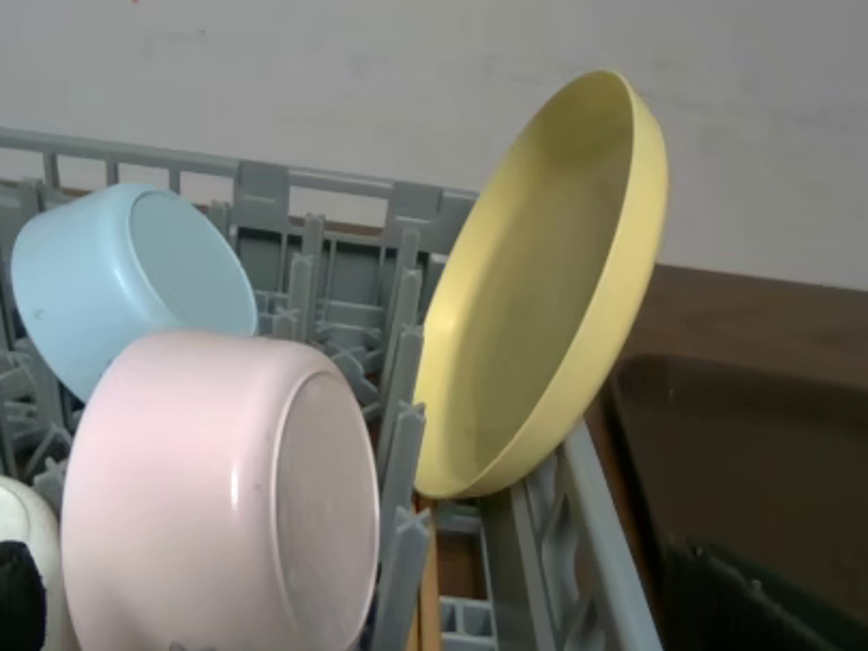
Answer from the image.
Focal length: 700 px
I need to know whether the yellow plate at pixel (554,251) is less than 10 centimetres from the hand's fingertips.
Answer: no
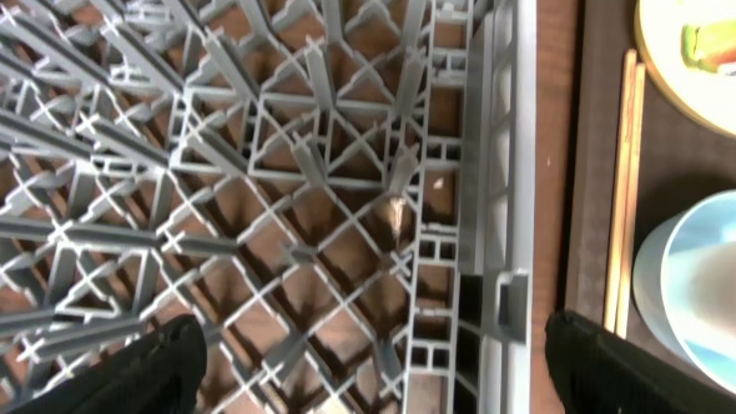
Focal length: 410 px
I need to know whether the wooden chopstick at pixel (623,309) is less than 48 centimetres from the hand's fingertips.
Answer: yes
